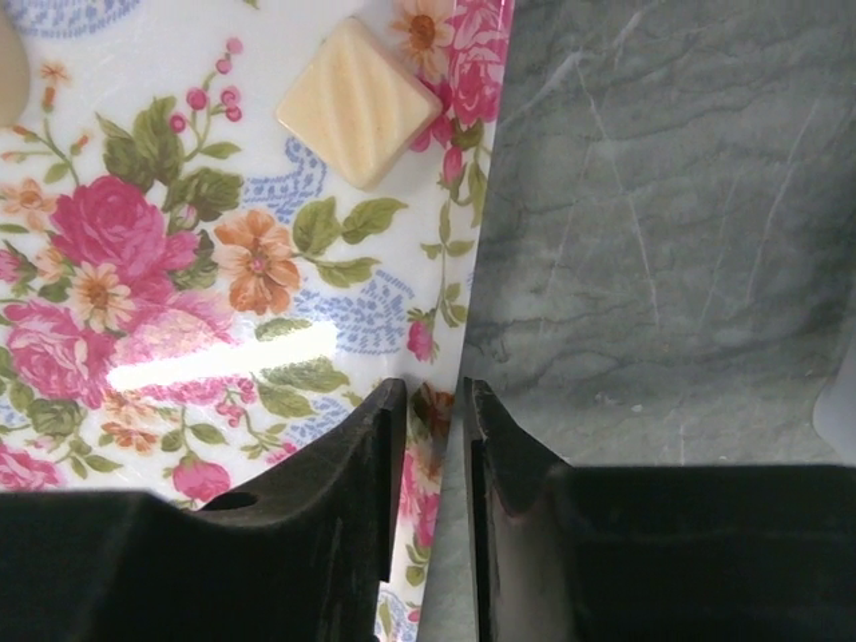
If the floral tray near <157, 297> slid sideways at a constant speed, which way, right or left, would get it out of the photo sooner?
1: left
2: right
1: left
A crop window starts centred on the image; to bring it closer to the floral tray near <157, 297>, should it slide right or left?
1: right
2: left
2: left
